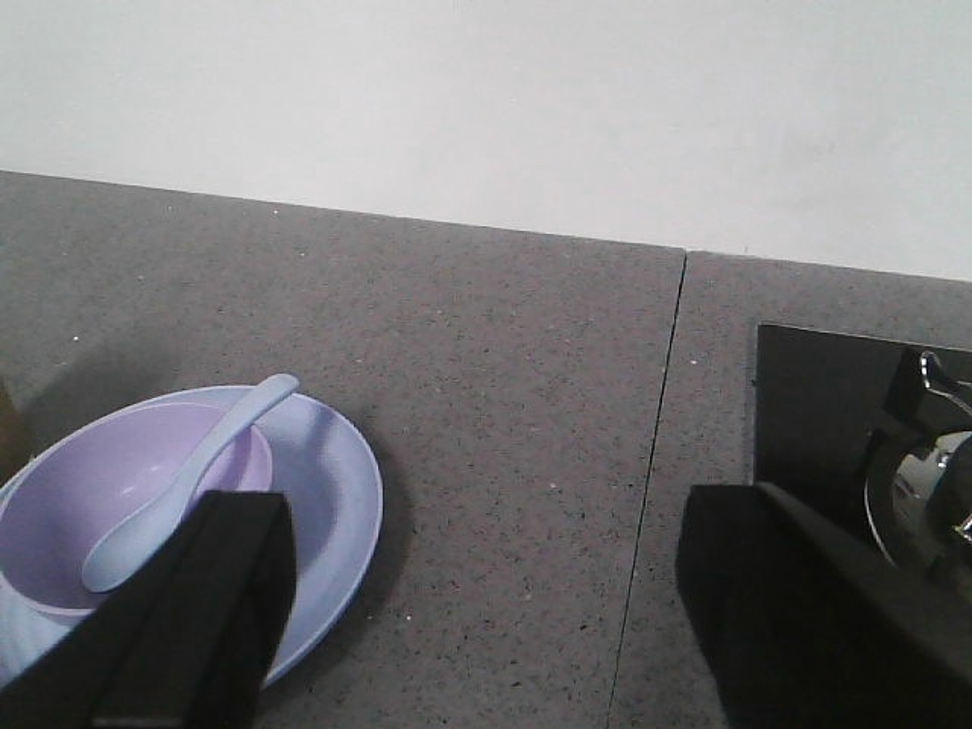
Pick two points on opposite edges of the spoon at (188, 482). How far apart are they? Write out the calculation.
Real size ≈ 15.5 cm
Edges: (85, 586), (294, 378)
Apparent size = √((294 − 85)² + (586 − 378)²) = 295 px
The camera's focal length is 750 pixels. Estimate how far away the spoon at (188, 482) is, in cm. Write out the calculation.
Depth = focal length × real size ÷ apparent size = 750 × 15.5 ÷ 295 = 39.4 cm
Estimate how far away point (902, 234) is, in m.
0.603
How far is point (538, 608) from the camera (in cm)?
39.1
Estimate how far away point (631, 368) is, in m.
0.541
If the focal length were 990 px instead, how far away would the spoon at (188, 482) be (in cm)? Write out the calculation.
Depth = focal length × real size ÷ apparent size = 990 × 15.5 ÷ 295 = 52.0 cm
